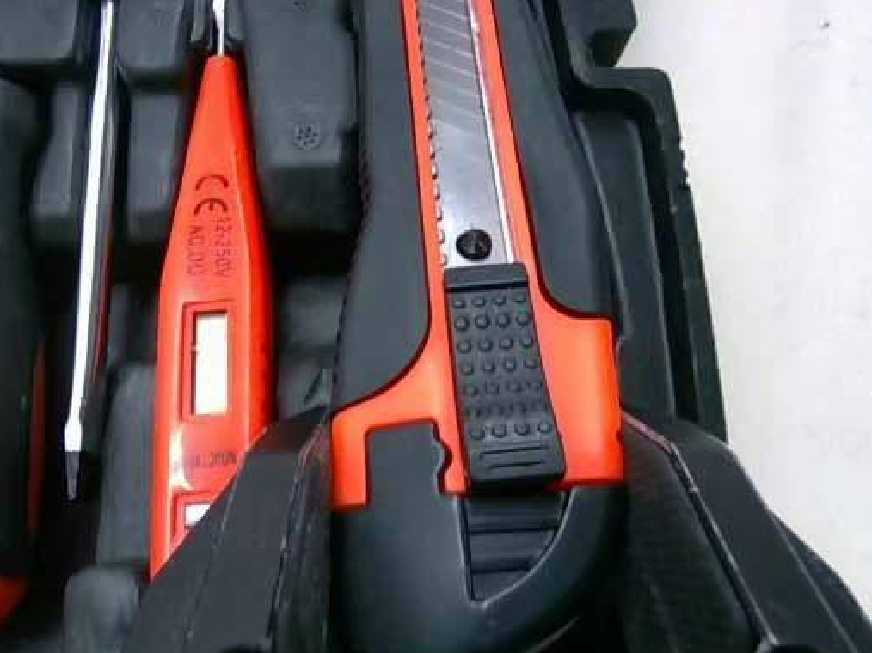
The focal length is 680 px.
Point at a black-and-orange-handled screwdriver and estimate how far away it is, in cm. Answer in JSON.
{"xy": [214, 370], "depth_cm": 10.6}
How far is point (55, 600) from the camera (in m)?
0.101
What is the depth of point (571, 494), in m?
0.083
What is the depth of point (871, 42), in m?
0.162
